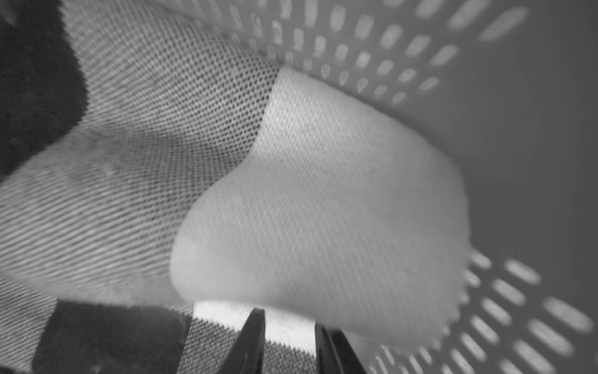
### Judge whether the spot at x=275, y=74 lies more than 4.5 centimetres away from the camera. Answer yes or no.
yes

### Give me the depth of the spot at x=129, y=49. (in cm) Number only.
8.1

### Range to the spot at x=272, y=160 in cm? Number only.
9.8

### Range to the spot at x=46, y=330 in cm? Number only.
11.3

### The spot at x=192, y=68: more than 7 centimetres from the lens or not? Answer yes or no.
yes

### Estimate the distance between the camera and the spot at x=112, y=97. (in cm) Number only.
8.6

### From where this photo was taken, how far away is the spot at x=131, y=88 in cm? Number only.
8.6

